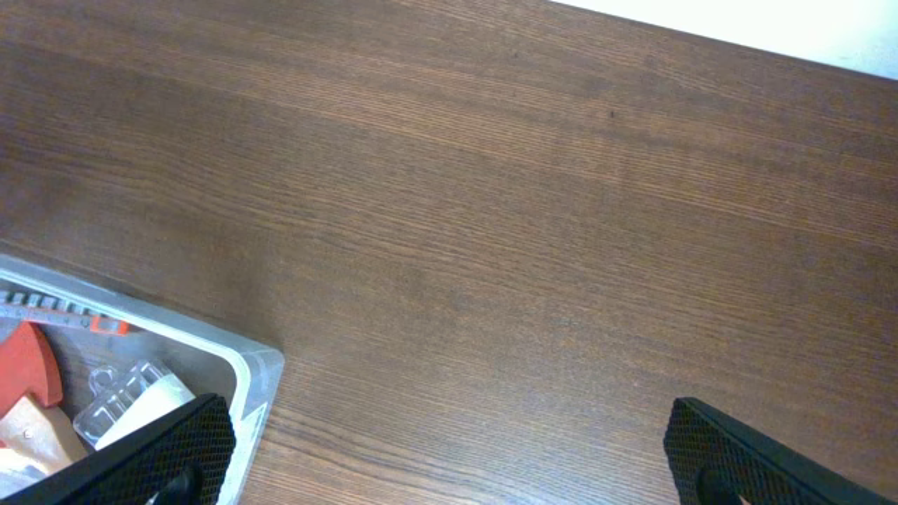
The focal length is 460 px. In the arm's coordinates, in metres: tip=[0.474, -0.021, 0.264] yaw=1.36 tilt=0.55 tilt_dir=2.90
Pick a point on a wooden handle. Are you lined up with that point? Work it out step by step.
Wooden handle: at (38, 435)
Spot straight below the gripper: (440, 337)
Gap right in the picture ≈ -0.298 m
Gap up in the picture ≈ -0.072 m
Picture right, in the arm's axes = (cos(yaw), sin(yaw)) = (cos(1.36), sin(1.36)) = (0.209, 0.978)
Picture up, in the arm's axes = (-sin(yaw), cos(yaw)) = (-0.978, 0.209)
Move = gap right * picture right + gap up * picture up = -0.298 * (0.209, 0.978) + (-0.072) * (-0.978, 0.209) = (0.008, -0.306) m
New position = tip + move = (0.474, -0.021) + (0.008, -0.306) = (0.482, -0.327) m
Length of the move = sqrt(0.008^2 + (-0.306)^2) = 0.306 m
Lined up (within 0.02 m)? 0.306 >= 0.02, so no
